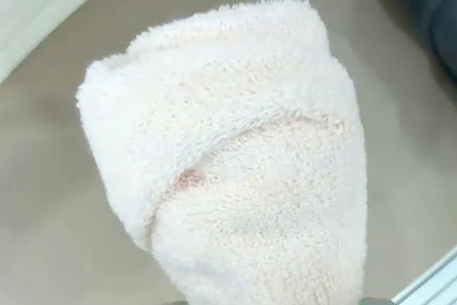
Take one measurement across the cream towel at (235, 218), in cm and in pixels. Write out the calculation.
Physical size ≈ 6.1 cm
Endpoints: (148, 249), (365, 174)
Size in pixels = √((365 − 148)² + (249 − 174)²) = 230 px
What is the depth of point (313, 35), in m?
0.102
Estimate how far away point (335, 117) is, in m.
0.097
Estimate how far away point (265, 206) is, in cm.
9.6
